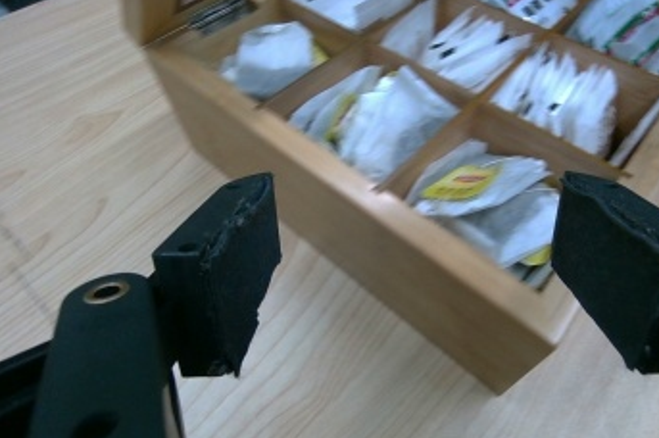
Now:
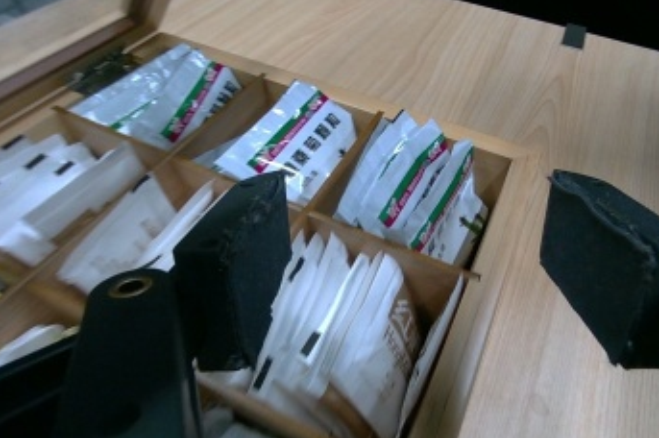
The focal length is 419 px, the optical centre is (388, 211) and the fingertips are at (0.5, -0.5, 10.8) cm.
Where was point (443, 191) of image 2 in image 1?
out of view
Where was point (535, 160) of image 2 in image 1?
out of view
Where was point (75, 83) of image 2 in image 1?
out of view
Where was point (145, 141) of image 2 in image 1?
out of view
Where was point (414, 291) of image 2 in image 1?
[620, 106]
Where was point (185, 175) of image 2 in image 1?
[448, 5]
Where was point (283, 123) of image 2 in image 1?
out of view
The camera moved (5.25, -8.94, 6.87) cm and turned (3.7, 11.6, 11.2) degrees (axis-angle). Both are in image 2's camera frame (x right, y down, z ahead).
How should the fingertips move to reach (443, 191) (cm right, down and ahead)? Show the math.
In image 1: out of view, so can't triangulate
Estimated depth ≈ 17.3 cm
Right of the camera = (x - centre x) · depth / focal length = (443 - 388) · 17.3 / 419 = 2.3 cm
Down from the camera = (y - centre y) · depth / focal length = (191 - 211) · 17.3 / 419 = -0.8 cm
Offset = (right, down, depth) - fingertips = (2.3, -0.8, 17.3) - (0.5, -0.5, 10.8) = (1.8, -0.3, 6.5) cm
Is that point where the fingertips would close? no
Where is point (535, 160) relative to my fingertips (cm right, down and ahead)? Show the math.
In image 1: out of view, so can't triangulate
Estimated depth ≈ 19.2 cm
Right of the camera = (x - centre x) · depth / focal length = (535 - 388) · 19.2 / 419 = 6.7 cm
Down from the camera = (y - centre y) · depth / focal length = (160 - 211) · 19.2 / 419 = -2.3 cm
Offset = (right, down, depth) - fingertips = (6.7, -2.3, 19.2) - (0.5, -0.5, 10.8) = (6.2, -1.8, 8.4) cm
Is that point where the fingertips would close? no
